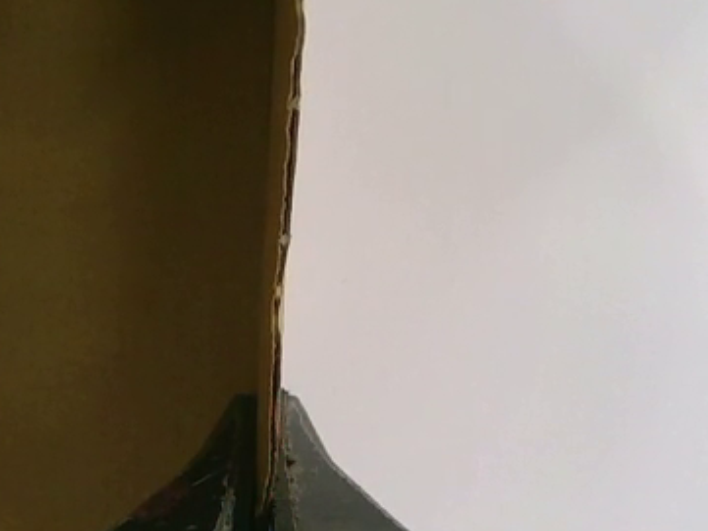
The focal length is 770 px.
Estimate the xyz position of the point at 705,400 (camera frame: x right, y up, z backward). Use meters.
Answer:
(0.297, -0.116, -0.674)

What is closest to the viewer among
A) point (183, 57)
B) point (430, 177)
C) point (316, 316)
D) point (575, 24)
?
point (183, 57)

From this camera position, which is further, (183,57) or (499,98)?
(499,98)

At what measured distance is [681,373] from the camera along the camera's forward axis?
2.190ft

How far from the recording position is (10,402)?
0.495 feet

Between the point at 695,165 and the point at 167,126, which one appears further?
the point at 695,165

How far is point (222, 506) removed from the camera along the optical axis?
87 millimetres

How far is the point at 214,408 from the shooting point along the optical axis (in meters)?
0.150

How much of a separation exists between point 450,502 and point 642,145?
1.183 ft

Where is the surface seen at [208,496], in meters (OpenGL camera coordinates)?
(-0.018, -0.028, -0.090)

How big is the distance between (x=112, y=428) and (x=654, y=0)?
54.3 cm

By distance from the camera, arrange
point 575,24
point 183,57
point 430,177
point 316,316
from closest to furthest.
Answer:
point 183,57, point 575,24, point 430,177, point 316,316

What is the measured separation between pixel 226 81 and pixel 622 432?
2.079ft

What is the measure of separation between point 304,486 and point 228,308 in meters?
0.058

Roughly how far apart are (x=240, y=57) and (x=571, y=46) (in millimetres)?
500

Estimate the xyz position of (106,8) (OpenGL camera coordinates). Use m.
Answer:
(-0.046, 0.048, -0.141)

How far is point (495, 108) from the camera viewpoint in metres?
0.606

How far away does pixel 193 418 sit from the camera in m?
0.151

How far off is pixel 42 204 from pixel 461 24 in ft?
1.611

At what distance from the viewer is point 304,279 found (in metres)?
0.664

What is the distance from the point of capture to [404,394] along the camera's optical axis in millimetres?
694

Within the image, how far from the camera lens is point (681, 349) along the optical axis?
66.1cm

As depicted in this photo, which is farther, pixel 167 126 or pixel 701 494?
pixel 701 494
